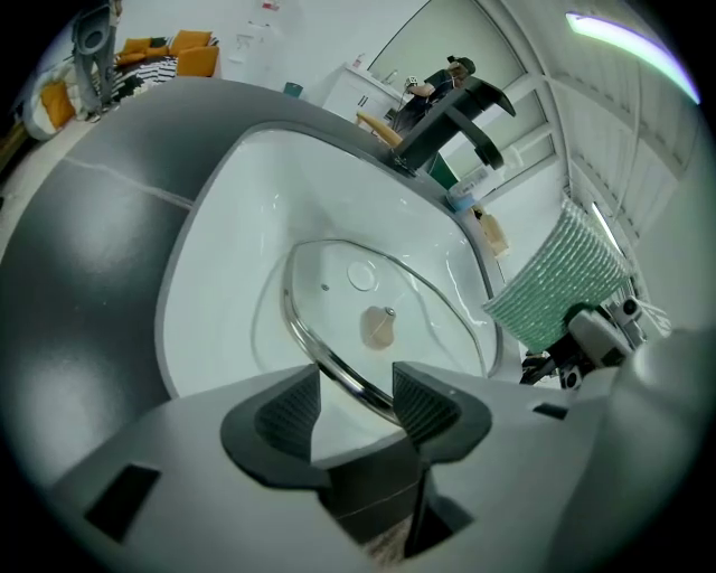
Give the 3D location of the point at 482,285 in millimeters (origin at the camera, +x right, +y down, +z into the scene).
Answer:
(271, 5, 313)

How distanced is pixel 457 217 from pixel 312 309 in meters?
0.350

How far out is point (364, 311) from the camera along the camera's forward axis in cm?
28.1

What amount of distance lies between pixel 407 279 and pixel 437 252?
0.096m

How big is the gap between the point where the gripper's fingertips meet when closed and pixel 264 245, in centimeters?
17.5

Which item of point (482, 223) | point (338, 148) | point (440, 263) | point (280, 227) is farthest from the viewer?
point (482, 223)

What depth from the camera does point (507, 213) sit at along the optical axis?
3.138m

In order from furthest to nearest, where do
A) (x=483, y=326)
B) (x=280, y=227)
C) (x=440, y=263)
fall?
(x=440, y=263) → (x=483, y=326) → (x=280, y=227)

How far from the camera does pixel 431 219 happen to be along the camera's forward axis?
310 millimetres

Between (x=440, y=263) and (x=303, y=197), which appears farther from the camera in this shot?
(x=440, y=263)

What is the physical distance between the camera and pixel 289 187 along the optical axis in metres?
0.201

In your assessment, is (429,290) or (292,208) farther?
(429,290)

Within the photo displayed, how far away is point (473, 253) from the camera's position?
339 millimetres

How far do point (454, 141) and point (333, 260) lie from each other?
131.16 inches

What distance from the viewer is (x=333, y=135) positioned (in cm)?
17.7

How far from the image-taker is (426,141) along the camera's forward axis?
0.200 metres

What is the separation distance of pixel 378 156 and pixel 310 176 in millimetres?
106

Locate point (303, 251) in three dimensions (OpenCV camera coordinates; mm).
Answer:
(-82, -50, 253)

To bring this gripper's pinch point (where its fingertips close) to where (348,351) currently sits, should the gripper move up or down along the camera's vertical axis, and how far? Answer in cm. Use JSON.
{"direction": "down", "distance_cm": 4.5}

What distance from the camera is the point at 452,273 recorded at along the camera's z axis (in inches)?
13.62

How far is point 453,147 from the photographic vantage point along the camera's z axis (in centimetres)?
218.9

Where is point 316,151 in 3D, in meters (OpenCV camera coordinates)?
(-0.051, -0.167, 0.179)

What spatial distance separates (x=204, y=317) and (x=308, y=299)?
143mm

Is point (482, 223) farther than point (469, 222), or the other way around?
point (482, 223)

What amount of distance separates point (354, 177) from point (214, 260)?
8.12 inches

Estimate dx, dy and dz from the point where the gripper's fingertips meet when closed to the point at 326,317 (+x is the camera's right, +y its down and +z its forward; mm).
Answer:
(-51, -5, 126)

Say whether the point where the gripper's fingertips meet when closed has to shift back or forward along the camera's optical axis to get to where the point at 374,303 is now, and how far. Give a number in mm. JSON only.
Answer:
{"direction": "forward", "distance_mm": 190}
